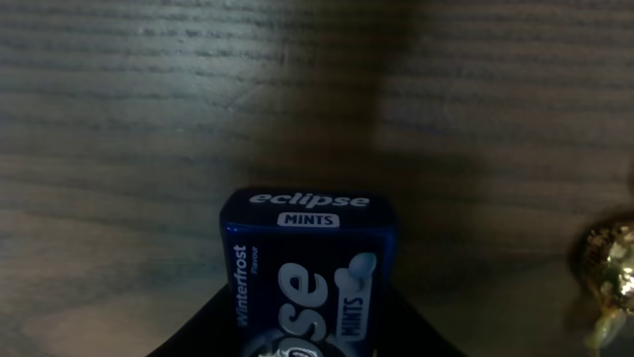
Question: Give me the depth of pixel (233, 163). [mm] Digits only.
Answer: 85

Question: From the camera, how far is the mint box at (309, 268), in mm? Digits only.
Answer: 65

Question: How far does the mint box at (309, 268) sit from the gold candy at (606, 263), in mm? Digits only.
Answer: 80

Question: checking depth order, pixel (611, 341) or pixel (314, 70) nearer the camera?
Answer: pixel (314, 70)

Question: what depth is the gold candy at (606, 263) at
[mm] Digits only.
Answer: 84

Question: Distance from pixel (325, 18) to pixel (233, 163), in mm? Digits only.
Answer: 42

Question: From the camera, how far is pixel (319, 59), in mm? Digits only.
Answer: 76

Question: please estimate depth for pixel (118, 181)
[mm] Digits only.
Answer: 88

